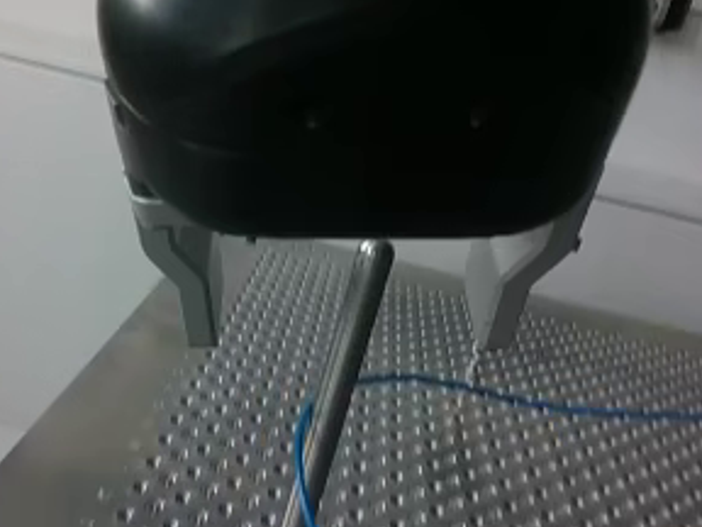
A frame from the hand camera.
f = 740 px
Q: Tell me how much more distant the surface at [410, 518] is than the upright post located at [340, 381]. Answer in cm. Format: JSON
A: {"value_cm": 12.1}
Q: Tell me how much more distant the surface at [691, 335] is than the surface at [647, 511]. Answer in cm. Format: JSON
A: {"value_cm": 30.7}
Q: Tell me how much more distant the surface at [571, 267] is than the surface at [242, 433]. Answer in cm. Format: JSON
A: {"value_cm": 80.0}
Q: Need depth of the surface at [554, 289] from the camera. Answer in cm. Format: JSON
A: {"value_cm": 120.1}
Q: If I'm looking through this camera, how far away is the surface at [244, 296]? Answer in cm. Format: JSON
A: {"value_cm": 55.5}
